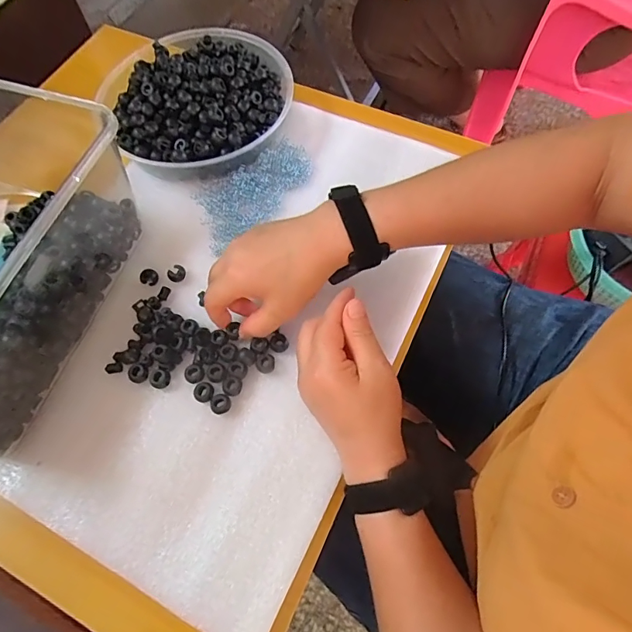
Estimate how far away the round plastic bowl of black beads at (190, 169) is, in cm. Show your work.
Edges: (95, 97), (293, 97)
Physical span: about 23.8 cm
Span in pixels = 293 - 95 = 198 px
Focal length: about 440 px
Distance = focal length * physical span / span in pixels = 440 * 23.8 / 198 = 52.9 cm
